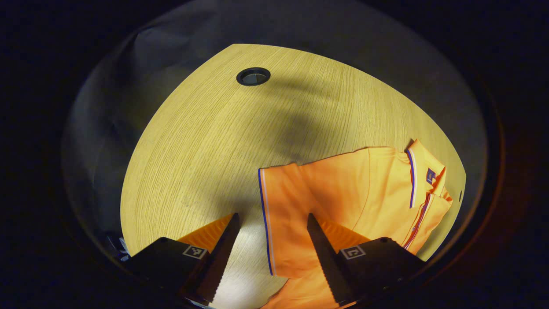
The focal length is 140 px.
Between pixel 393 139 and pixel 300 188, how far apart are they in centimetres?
18.0

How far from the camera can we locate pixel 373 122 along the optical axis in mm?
177

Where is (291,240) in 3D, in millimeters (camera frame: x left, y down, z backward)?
(-20, 115, -137)

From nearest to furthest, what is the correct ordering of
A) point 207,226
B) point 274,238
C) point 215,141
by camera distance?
point 207,226 < point 274,238 < point 215,141

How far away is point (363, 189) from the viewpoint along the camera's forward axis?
0.499ft

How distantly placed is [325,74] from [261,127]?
0.549 ft

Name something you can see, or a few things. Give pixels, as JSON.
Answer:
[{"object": "dark ring", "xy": [253, 76]}]

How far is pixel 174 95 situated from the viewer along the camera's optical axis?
8.10 inches

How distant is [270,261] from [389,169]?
0.220m

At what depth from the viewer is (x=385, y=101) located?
18.9 centimetres

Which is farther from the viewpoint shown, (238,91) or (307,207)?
(238,91)

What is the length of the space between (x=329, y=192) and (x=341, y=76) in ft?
0.760

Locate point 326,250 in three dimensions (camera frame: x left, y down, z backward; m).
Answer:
(-0.040, 0.082, -0.078)

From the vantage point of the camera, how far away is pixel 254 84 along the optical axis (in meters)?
0.199

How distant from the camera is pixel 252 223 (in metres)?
0.147

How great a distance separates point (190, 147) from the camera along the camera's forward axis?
175mm

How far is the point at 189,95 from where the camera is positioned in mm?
202

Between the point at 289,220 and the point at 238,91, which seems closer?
the point at 289,220
